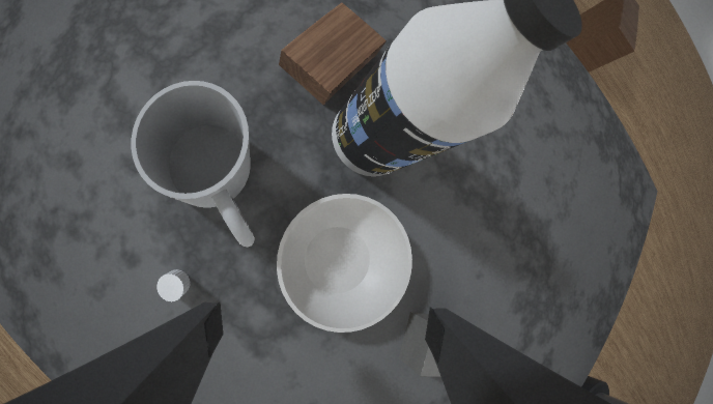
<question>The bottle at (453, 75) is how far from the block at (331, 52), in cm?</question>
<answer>Approx. 15.6 cm.</answer>
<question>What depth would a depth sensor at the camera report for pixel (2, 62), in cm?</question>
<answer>Approx. 18.9 cm.</answer>
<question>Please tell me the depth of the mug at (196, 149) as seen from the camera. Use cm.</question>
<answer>Approx. 24.5 cm.</answer>
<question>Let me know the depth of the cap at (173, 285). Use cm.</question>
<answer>Approx. 21.3 cm.</answer>
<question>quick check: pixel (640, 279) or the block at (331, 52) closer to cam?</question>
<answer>The block at (331, 52).</answer>
